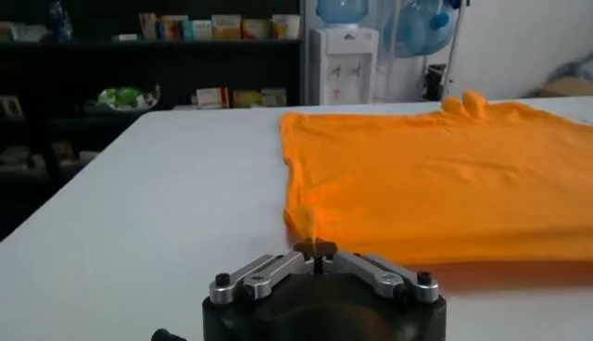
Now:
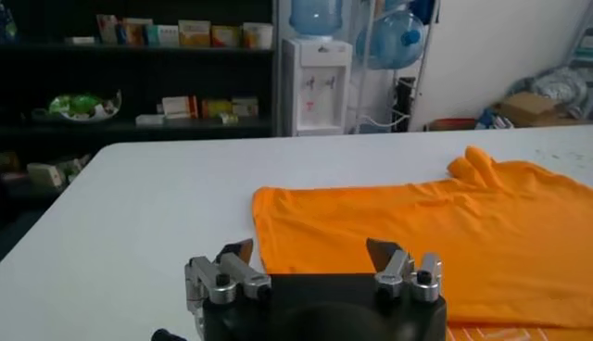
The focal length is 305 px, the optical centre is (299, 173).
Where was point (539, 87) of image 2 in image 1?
[586, 71]
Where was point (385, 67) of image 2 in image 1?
[414, 53]
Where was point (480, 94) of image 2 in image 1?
[517, 82]
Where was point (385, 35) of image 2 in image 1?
[413, 21]
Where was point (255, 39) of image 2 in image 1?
[283, 30]
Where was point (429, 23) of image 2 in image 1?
[459, 7]
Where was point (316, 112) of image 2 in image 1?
[342, 100]
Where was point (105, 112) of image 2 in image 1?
[145, 104]
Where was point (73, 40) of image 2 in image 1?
[119, 37]
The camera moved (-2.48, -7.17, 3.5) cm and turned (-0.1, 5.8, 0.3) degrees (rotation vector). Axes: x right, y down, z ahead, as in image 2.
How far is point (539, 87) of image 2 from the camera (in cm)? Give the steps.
In image 1: (586, 71)
Lens distortion: small
With the camera's turn undone = (586, 71) rotated by (0.1, -5.8, -0.3) degrees = (532, 78)
Shift in y = 78 − 87 = -9 px, too small to triangulate
Depth by eye ≈ 209.0 cm
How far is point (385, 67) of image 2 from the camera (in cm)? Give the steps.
In image 1: (414, 53)
Lens distortion: small
With the camera's turn undone = (414, 53) rotated by (0.1, -5.8, -0.3) degrees = (379, 56)
Shift in y = 56 − 67 = -11 px
Pixels from centre = 56 − 173 = -117 px
Depth = (focal length × move down − pixels from centre × move ahead) ÷ shift = (305 × (-7.17) − (-117) × 3.5) ÷ (-11) = (-2186.85 − (-409.5)) ÷ (-11) = -1777.35 ÷ (-11) = 161.6 cm
